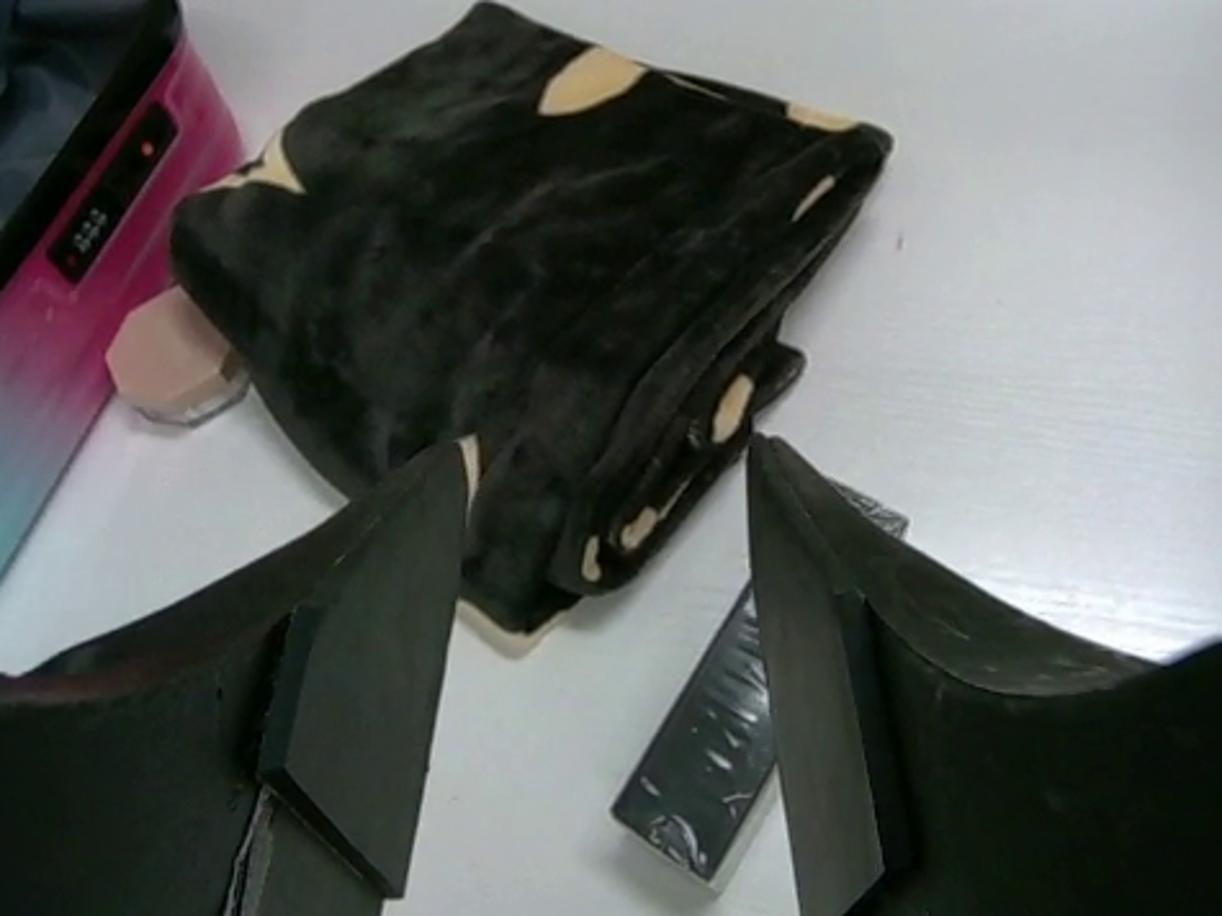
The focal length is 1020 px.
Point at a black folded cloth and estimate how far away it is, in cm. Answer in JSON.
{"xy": [531, 258], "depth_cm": 43.4}
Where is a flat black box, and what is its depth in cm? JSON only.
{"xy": [739, 734], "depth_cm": 34.9}
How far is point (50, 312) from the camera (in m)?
0.449
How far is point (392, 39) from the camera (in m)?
0.631
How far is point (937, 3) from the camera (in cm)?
59.3
